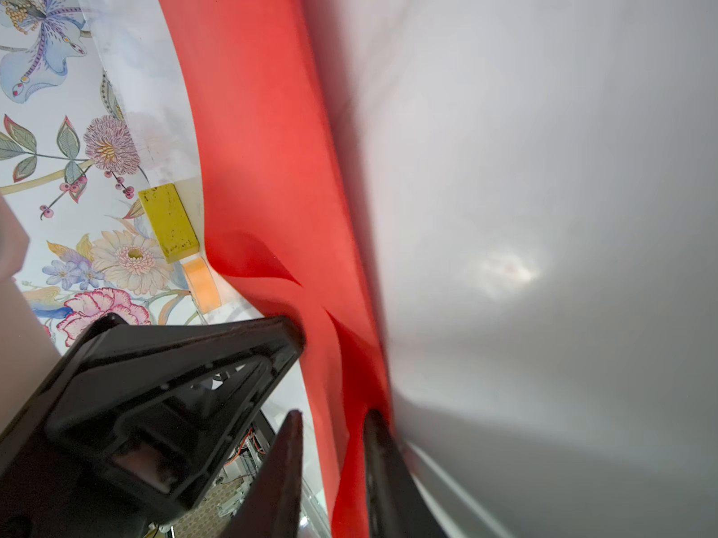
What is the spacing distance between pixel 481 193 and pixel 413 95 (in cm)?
1.6

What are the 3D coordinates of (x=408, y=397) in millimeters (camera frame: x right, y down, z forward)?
(12, 30, 79)

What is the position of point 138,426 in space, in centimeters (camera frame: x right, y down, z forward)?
(-7.9, 5.3, 10.3)

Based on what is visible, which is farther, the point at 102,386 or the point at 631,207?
the point at 102,386

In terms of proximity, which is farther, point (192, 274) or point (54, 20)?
point (54, 20)

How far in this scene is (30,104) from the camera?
0.40 meters

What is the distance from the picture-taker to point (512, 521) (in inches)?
2.60

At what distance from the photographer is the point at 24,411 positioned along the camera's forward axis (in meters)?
0.10

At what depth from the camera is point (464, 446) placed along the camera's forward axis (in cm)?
6.9

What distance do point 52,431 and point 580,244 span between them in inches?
5.46

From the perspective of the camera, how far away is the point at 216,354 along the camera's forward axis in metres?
0.11

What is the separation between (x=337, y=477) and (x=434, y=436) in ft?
0.20

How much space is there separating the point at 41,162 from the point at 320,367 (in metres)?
0.60

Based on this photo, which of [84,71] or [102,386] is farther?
[84,71]

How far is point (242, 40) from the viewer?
60 millimetres

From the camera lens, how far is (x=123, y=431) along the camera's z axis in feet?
0.32

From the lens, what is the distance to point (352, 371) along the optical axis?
9.5cm

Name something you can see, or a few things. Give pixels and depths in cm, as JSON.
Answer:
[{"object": "small yellow block", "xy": [168, 223], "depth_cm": 25.1}]
